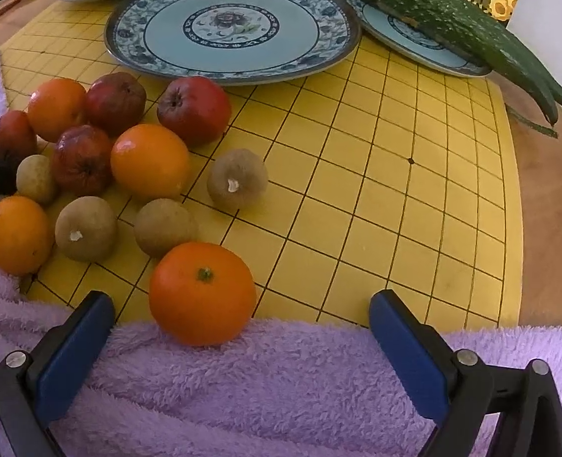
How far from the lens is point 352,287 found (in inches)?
4.83

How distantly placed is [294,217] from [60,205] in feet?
0.358

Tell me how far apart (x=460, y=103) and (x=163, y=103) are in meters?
0.196

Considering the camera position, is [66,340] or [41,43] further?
[41,43]

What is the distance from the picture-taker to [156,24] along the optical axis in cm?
17.1

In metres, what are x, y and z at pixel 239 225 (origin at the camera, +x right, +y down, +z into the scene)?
(-0.017, -0.001, 0.127)

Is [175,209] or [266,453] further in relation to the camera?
[175,209]

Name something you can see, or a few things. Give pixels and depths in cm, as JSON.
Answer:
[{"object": "long green bitter gourd", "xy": [432, 10], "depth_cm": 16.8}]

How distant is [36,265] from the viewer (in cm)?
9.6

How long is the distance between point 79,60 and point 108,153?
124 mm

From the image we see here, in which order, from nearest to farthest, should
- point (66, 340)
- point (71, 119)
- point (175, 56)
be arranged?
1. point (66, 340)
2. point (71, 119)
3. point (175, 56)

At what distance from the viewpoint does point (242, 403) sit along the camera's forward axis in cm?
9.3

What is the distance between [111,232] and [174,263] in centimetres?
3.5

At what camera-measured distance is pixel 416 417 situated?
0.096 metres

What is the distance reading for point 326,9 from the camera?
18.9 cm

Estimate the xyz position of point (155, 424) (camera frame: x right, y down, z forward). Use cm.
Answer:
(-3.6, 6.1, 7.5)

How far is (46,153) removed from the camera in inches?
4.98

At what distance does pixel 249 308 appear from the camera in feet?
0.318
